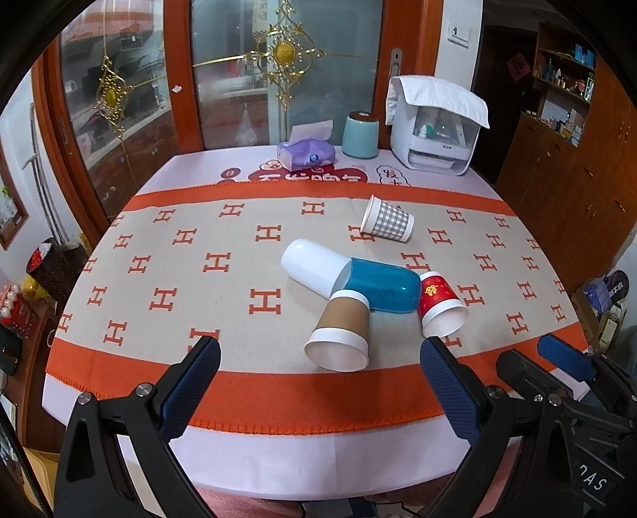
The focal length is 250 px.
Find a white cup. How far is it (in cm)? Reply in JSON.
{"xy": [315, 265], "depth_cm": 33.0}
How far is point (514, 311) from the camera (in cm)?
34.4
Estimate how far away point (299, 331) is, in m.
0.321
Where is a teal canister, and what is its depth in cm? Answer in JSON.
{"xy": [360, 135], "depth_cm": 62.6}
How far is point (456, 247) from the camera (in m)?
0.444
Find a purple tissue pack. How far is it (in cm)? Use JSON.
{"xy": [306, 153], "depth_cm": 58.8}
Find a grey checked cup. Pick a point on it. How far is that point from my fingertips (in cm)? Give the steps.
Where the fingertips would meet: at (316, 334), depth ≈ 13.1 cm
Grey checked cup: at (388, 224), depth ≈ 40.8 cm
Ahead = object depth − fingertip depth = 40.8 − 13.1 = 27.7 cm
Right of the fingertips ≈ 12.4 cm
Down from the fingertips ≈ -11.3 cm
Total distance = √(ahead² + right² + down²) = √(27.7² + 12.4² + (-11.3)²) = 32.4 cm
